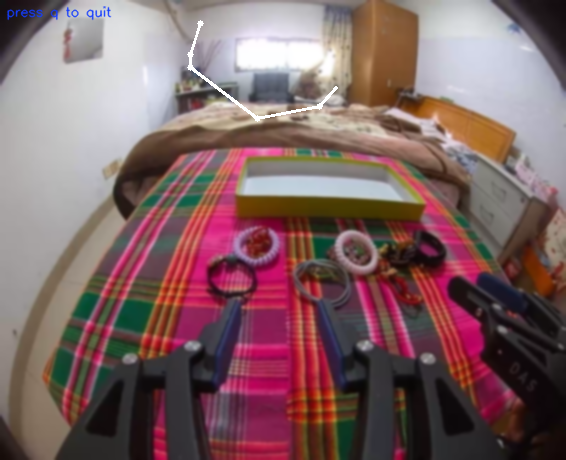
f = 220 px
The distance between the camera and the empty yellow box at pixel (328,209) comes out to 277 mm.
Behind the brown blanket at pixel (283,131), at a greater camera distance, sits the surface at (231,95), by 1356 mm.
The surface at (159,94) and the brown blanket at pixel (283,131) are 1898 mm apart.
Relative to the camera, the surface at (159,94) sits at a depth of 1613 mm.
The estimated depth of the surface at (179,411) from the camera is 43 mm.
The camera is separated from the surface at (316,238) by 258 mm.
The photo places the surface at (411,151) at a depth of 810 mm.
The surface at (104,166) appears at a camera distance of 1123 mm.
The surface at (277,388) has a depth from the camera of 134 mm.
